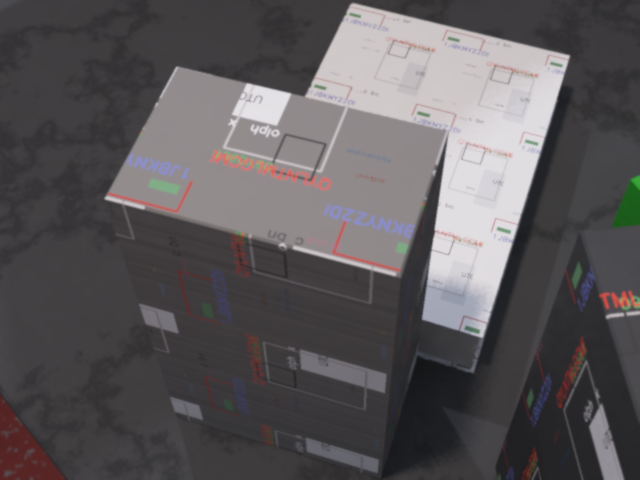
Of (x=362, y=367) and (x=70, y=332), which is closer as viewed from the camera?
(x=362, y=367)

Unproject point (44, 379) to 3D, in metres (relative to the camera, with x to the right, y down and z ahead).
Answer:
(-0.129, 0.065, 0.464)

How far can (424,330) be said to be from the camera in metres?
0.45

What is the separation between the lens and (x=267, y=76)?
22.37 inches

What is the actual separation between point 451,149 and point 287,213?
0.662 feet

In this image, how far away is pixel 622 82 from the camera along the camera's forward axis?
56.2cm

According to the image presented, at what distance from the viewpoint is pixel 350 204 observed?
0.31 meters

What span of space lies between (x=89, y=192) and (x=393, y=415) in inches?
8.40

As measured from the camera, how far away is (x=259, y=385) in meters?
0.39

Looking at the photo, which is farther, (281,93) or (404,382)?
(404,382)

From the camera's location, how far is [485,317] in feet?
1.44

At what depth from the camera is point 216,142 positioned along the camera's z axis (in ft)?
1.06

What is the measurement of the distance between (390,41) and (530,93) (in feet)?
0.26

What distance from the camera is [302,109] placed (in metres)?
0.33

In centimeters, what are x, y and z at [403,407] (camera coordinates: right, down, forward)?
(3.8, 7.6, 45.4)

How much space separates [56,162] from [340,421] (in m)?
0.23

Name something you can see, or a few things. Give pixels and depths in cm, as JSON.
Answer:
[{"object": "box", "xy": [281, 261], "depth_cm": 30.9}]

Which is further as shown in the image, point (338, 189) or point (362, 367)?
point (362, 367)
